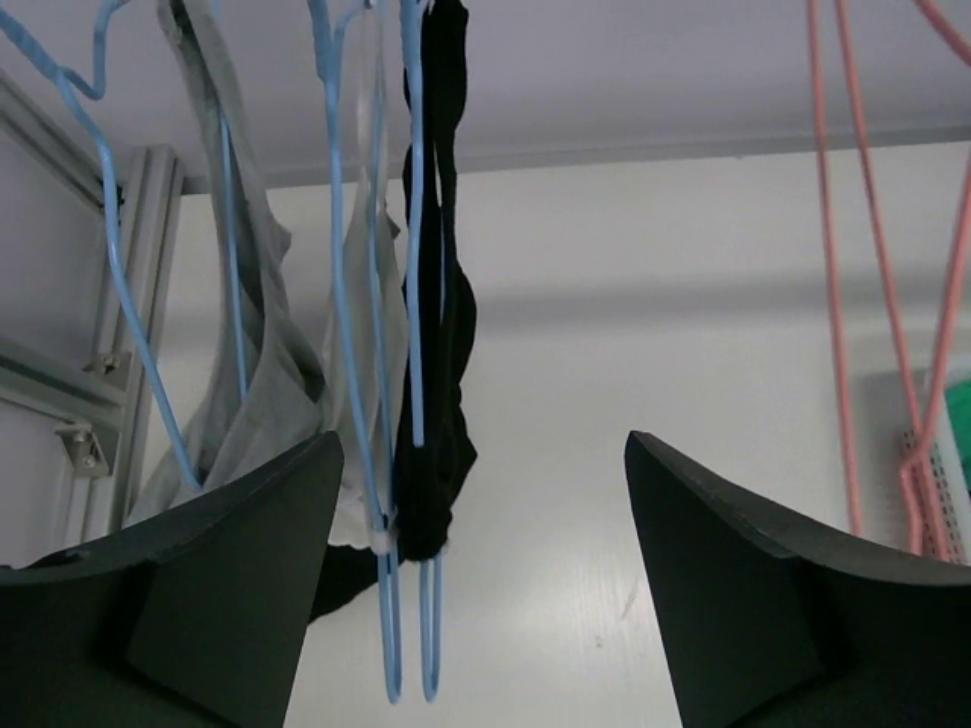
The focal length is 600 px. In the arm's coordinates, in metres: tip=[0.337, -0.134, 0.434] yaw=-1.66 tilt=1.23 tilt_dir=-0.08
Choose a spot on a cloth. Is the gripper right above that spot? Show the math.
Cloth: pixel (281, 393)
Going straight down, the gripper lands at: (498, 548)
Gap right in the picture ≈ -0.129 m
Gap up in the picture ≈ 0.077 m
Picture right, in the arm's axes = (cos(yaw), sin(yaw)) = (cos(-1.66), sin(-1.66)) = (-0.089, -0.996)
Picture up, in the arm's axes = (-sin(yaw), cos(yaw)) = (0.996, -0.089)
Move = gap right × picture right + gap up × picture up = -0.129 × (-0.089, -0.996) + 0.077 × (0.996, -0.089) = (0.088, 0.122) m
Goal = tip + move = (0.337, -0.134) + (0.088, 0.122) = (0.425, -0.012) m
Distance to move = √(0.088² + 0.122²) = 0.150 m
Lined up (within 0.02 m)? 0.150 ≥ 0.02, so no
